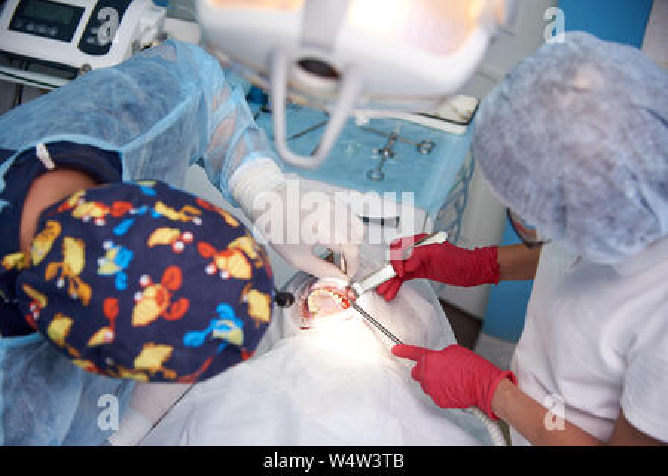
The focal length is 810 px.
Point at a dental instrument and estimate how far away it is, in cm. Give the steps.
Pixel: (389, 267)
Edge pixels: (353, 293), (445, 232)
Size in pixels = √((445 − 353)² + (293 − 232)²) = 110 px
Real size ≈ 14.9 cm
Distance from the camera = focal length × real size ÷ size in pixels = 810 × 14.9 ÷ 110 = 109.7 cm
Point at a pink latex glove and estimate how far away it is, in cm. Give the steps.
Pixel: (455, 377)
Edge pixels: (392, 351), (515, 384)
Size in pixels = √((515 − 392)² + (384 − 351)²) = 127 px
Real size ≈ 16.2 cm
Distance from the camera = focal length × real size ÷ size in pixels = 810 × 16.2 ÷ 127 = 103.3 cm
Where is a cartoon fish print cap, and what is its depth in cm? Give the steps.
Pixel: (148, 283)
Edge pixels: (31, 262), (270, 307)
Size in pixels = √((270 − 31)² + (307 − 262)²) = 243 px
Real size ≈ 22.9 cm
Distance from the camera = focal length × real size ÷ size in pixels = 810 × 22.9 ÷ 243 = 76.3 cm
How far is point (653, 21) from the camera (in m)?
1.220
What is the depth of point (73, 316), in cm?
76.6
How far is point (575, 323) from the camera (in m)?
0.991
